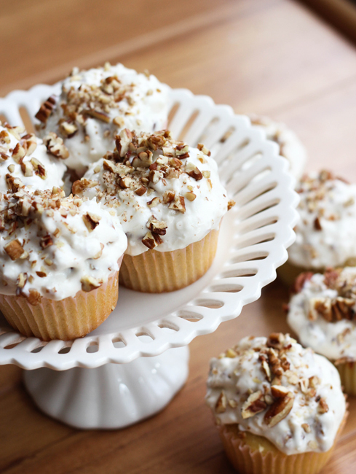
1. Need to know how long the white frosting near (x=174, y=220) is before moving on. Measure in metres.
0.070 m.
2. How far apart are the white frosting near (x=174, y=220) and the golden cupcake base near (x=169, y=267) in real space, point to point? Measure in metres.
0.032 m.
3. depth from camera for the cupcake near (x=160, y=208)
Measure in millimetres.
404 mm.
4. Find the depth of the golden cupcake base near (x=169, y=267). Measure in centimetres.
42.7 cm.
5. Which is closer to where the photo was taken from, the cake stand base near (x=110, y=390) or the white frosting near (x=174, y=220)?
The white frosting.
